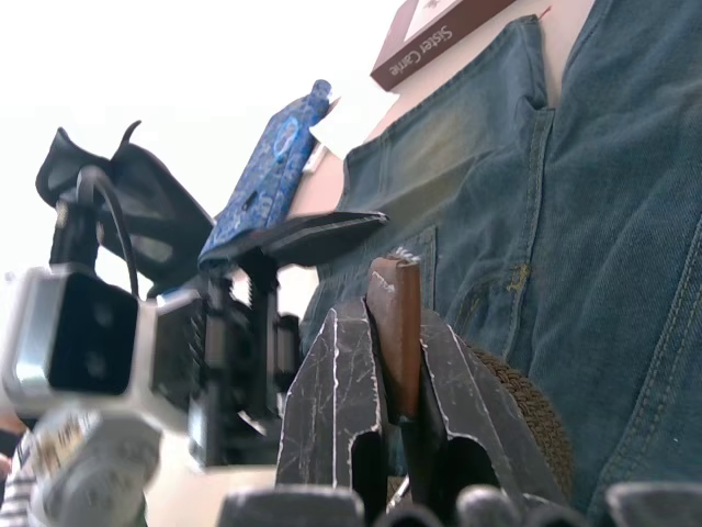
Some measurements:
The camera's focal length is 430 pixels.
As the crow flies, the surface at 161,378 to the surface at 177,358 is 0.010 m.
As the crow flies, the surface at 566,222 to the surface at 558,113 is 0.095 m.
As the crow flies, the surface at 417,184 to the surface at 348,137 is 0.266 m.
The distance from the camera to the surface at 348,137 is 0.657 m.
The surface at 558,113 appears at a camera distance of 0.308 m.
